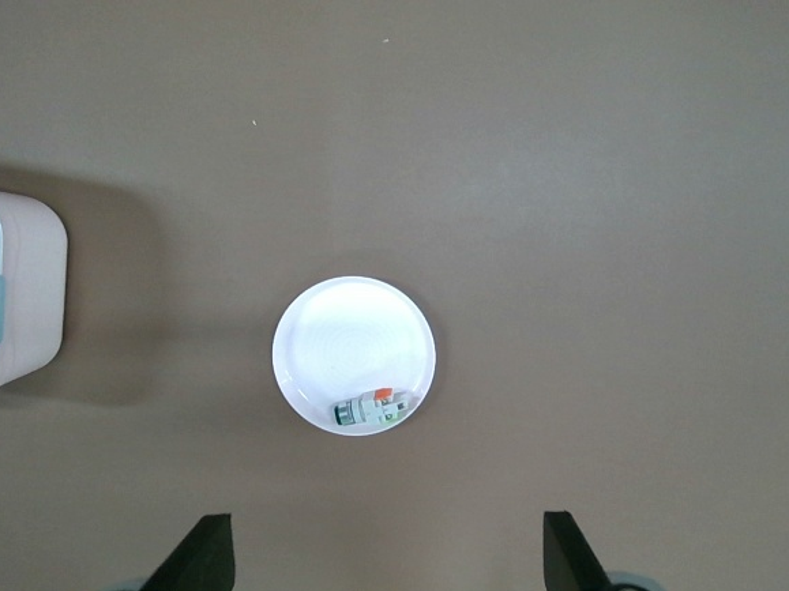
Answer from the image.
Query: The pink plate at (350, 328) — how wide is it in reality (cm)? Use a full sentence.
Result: The pink plate at (350, 328) is approximately 18.5 centimetres in width.
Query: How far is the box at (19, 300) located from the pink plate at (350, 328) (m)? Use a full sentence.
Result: Going straight from the box at (19, 300) to the pink plate at (350, 328) covers 0.323 metres.
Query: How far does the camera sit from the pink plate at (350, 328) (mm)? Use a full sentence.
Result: In camera coordinates, the pink plate at (350, 328) has a depth of 604 millimetres.
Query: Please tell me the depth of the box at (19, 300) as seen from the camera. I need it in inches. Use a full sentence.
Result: The range from the camera to the box at (19, 300) is 19.8 inches.
